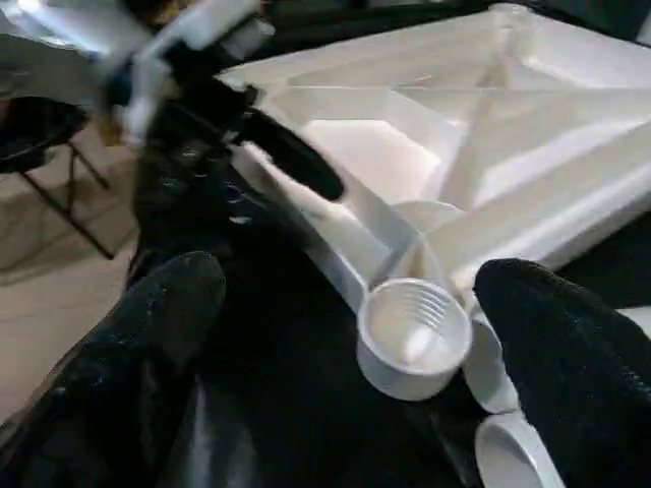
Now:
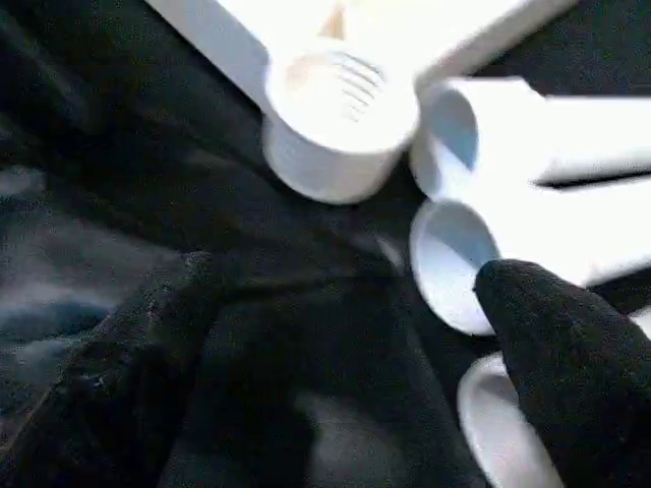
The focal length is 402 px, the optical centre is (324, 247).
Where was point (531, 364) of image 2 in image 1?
on the gripper
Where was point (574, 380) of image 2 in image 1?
on the gripper
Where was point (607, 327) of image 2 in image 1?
on the gripper
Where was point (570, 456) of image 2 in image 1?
on the gripper
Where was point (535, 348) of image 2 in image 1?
on the gripper
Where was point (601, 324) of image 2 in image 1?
on the gripper
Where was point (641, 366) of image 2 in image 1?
on the gripper
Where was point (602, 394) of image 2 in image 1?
on the gripper
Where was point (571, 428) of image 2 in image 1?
on the gripper
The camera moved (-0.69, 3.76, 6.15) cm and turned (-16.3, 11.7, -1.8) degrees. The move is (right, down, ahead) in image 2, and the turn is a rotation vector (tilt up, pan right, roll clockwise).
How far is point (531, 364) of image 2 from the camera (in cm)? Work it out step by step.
In image 1: it moves with the camera, so can't triangulate
Estimated depth ≈ 7.5 cm
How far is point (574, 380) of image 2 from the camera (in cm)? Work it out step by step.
In image 1: it moves with the camera, so can't triangulate
Estimated depth ≈ 6.4 cm
